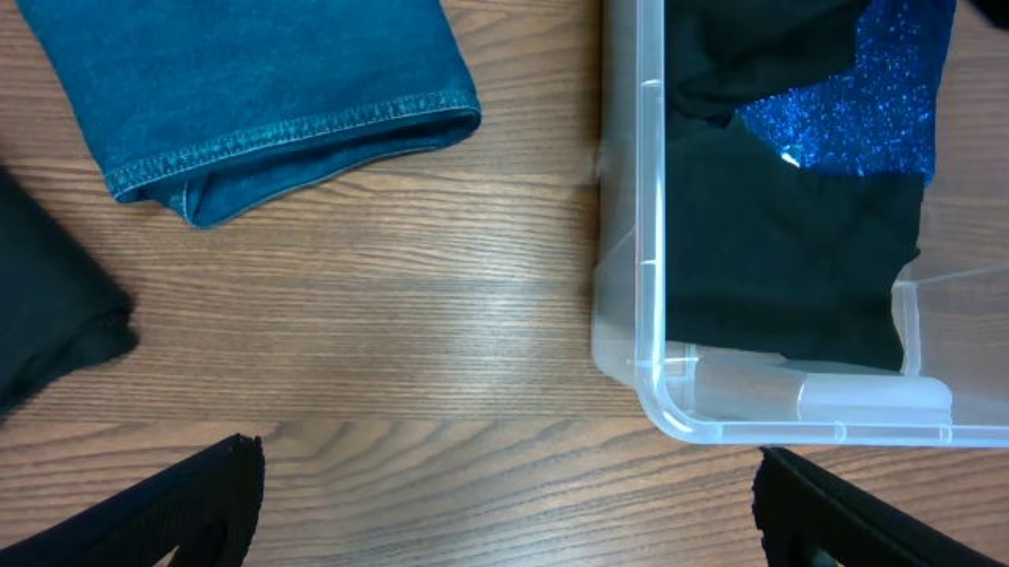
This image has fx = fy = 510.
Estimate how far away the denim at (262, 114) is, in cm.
27.8
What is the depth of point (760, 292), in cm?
31.9
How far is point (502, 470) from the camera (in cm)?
32.7
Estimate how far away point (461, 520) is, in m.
0.32
